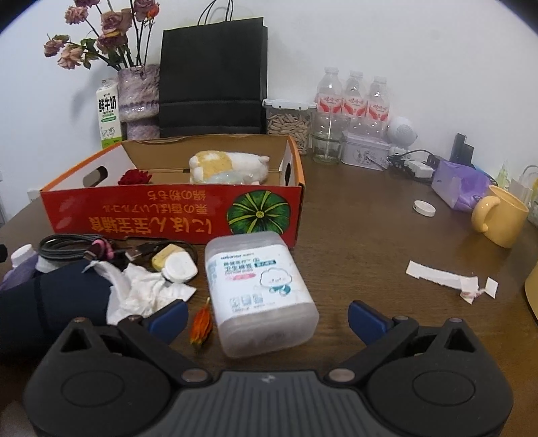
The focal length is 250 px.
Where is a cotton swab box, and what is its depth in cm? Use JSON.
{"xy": [259, 289], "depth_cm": 15.1}
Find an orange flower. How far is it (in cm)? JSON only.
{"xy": [202, 326], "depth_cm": 16.5}
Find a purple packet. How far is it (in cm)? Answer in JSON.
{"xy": [461, 185], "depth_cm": 35.8}
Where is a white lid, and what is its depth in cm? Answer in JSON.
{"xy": [424, 207], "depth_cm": 35.6}
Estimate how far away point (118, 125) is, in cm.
55.9
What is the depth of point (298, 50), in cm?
49.6
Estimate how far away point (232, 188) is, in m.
0.217
